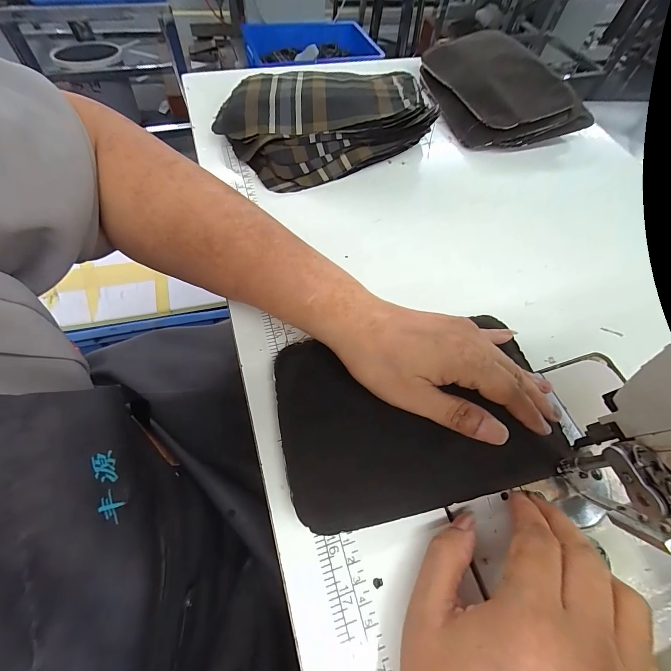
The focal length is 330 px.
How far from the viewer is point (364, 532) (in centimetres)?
19.8

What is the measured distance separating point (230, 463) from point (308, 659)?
0.20 m

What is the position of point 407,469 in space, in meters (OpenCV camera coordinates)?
(0.048, 0.088, 0.215)

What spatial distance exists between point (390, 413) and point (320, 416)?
0.05 metres

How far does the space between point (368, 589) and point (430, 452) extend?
88mm

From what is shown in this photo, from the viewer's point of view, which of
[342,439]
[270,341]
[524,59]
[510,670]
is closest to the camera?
[510,670]

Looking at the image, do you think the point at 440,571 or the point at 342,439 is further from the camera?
the point at 342,439

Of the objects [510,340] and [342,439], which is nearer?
[342,439]

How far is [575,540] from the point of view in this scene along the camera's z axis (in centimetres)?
16.8

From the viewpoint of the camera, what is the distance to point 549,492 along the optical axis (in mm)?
217

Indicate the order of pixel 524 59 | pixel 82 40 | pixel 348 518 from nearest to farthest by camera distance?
pixel 348 518
pixel 524 59
pixel 82 40

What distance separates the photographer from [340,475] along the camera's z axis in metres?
0.21

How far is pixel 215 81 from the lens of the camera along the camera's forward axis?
1.534 ft

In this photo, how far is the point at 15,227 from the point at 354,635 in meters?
0.28

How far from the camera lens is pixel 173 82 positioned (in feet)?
5.13

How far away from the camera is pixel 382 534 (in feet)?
0.65

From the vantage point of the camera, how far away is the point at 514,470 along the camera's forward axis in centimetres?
21.7

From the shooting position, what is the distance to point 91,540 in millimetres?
162

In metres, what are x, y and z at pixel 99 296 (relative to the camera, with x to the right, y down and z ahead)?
(-0.477, -0.079, 0.660)

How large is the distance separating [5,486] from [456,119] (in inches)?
20.76

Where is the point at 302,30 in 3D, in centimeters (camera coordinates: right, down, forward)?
(-14.1, -129.7, 138.5)

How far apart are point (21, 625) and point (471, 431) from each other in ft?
0.73

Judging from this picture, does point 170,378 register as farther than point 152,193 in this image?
Yes
